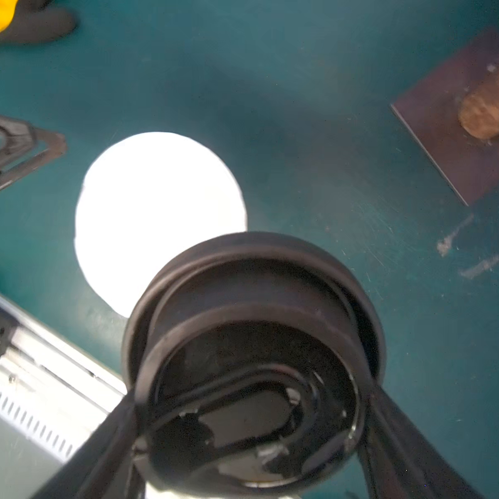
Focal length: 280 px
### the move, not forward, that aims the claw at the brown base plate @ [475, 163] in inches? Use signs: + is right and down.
+10.5, -0.7

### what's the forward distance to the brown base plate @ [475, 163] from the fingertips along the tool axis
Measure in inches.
10.8

